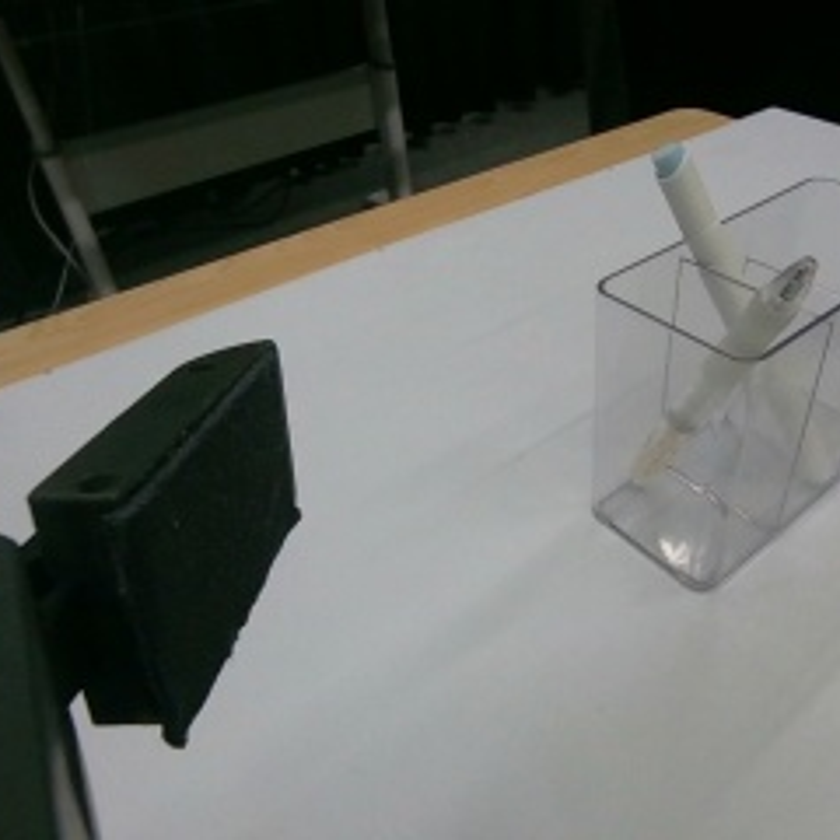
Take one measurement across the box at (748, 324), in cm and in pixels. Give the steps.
True span: about 16.3 cm
Endpoints: (640, 552), (818, 179)
Span in the image = sqrt((818 - 640)^2 + (552 - 179)^2) = 413 px
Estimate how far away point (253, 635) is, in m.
0.267
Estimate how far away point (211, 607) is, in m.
0.080
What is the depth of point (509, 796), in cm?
22.1
